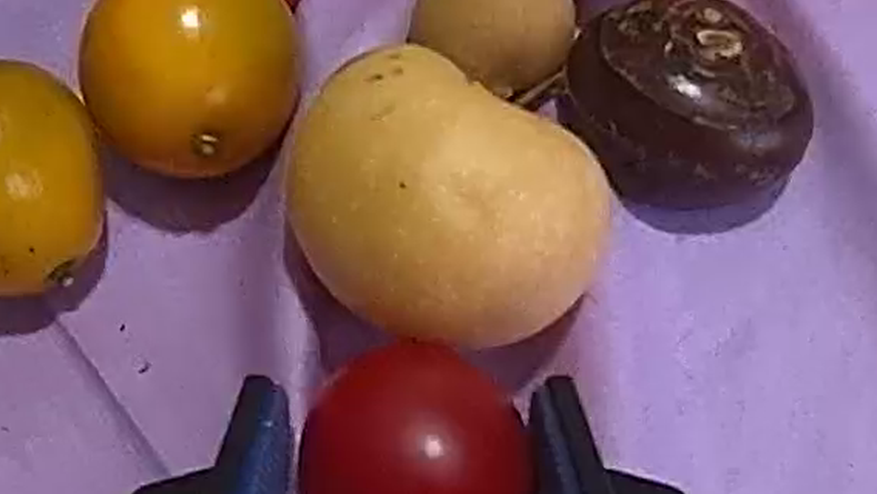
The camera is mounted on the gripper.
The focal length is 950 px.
Query: If a spotlight crossed the photo starting at the right edge, would it light the dark brown wrinkled fruit at pixel (683, 98) before or after lighting the centre?
1. after
2. before
Result: 2
Query: If y increases upward from the bottom of the image, is the y of the dark brown wrinkled fruit at pixel (683, 98) minus the y of the pale yellow pear positive or negative?
1. negative
2. positive
Result: 2
Query: Which would survive longer if the image were gradually cropped from the left: the red cherry tomato at pixel (416, 460) or the dark brown wrinkled fruit at pixel (683, 98)?
1. the dark brown wrinkled fruit
2. the red cherry tomato
Result: 1
